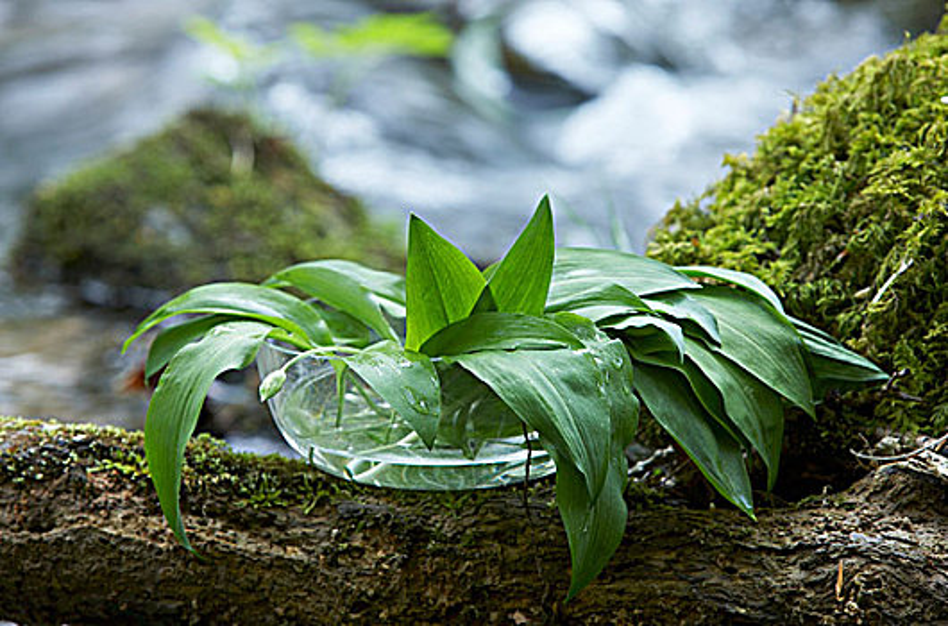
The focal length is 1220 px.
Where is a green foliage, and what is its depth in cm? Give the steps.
Location: (521, 360)
Opposite edges: (135, 338), (880, 376)
Size in pixels = √((880 − 135)² + (376 − 338)²) = 746 px
Actual size ≈ 39.0 cm
Depth = focal length × actual size ÷ size in pixels = 1220 × 39.0 ÷ 746 = 63.8 cm
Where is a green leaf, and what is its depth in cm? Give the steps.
Location: (573, 496)
Opposite edges: (573, 596), (609, 338)
Size in pixels = √((609 − 573)² + (596 − 338)²) = 260 px
Actual size ≈ 12.7 cm
Depth = focal length × actual size ÷ size in pixels = 1220 × 12.7 ÷ 260 = 59.6 cm
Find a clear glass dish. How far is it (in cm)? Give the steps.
Location: (390, 440)
Opposite edges: (269, 401), (551, 469)
Size in pixels = √((551 − 269)² + (469 − 401)²) = 290 px
Actual size ≈ 16.0 cm
Depth = focal length × actual size ÷ size in pixels = 1220 × 16.0 ÷ 290 = 67.3 cm
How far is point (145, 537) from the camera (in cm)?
65.2
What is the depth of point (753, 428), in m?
0.644
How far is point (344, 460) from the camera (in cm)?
67.7
